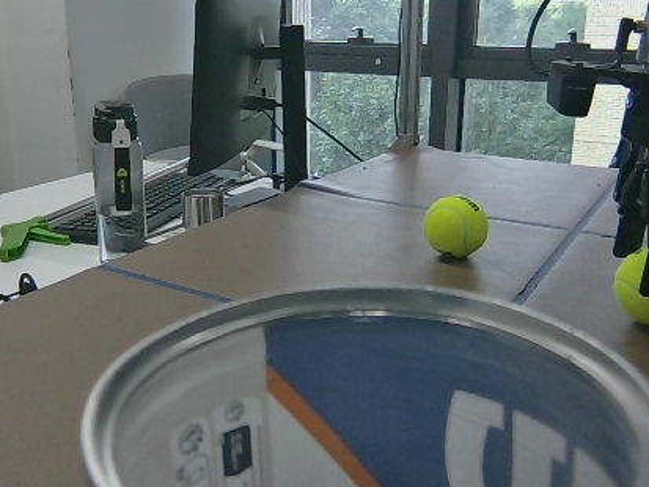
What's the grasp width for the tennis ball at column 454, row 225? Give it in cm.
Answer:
6.6 centimeters or so.
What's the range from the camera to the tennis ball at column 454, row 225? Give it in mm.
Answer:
Maybe 761 millimeters.
